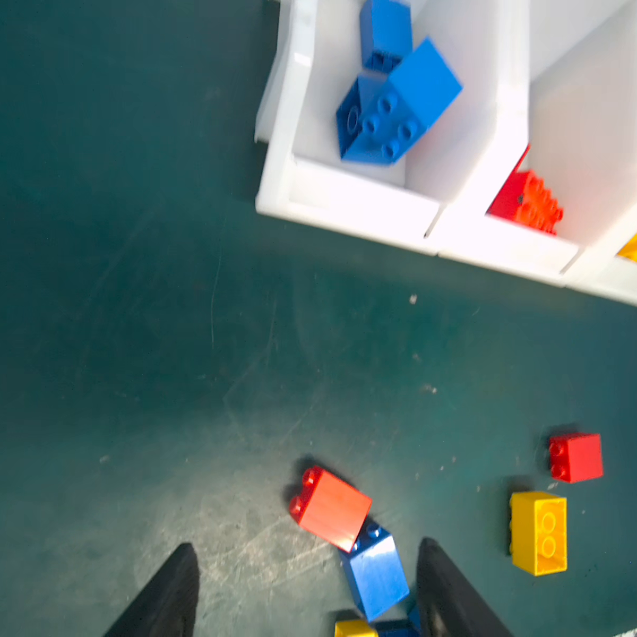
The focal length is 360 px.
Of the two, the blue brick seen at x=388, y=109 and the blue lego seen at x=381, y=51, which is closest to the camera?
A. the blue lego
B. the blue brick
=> B. the blue brick
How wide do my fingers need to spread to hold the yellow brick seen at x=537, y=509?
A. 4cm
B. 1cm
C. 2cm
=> A. 4cm
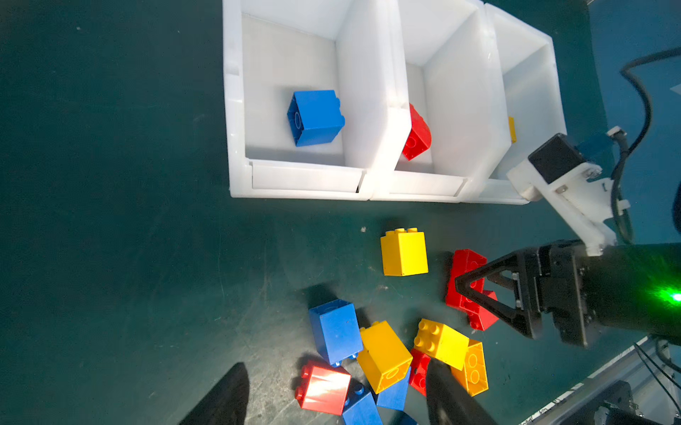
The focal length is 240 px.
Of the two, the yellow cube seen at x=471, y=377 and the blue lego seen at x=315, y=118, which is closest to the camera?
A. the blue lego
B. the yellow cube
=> A. the blue lego
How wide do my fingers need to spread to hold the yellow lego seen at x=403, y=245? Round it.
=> 4cm
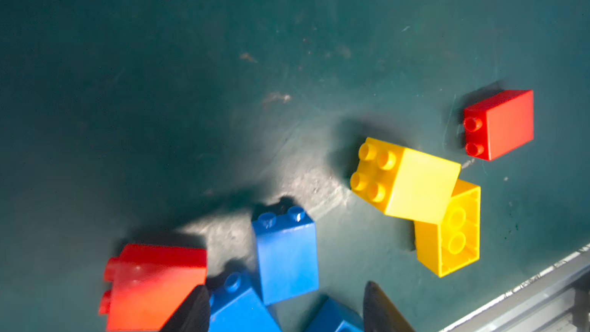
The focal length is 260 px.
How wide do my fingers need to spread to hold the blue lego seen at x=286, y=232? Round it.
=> 3cm
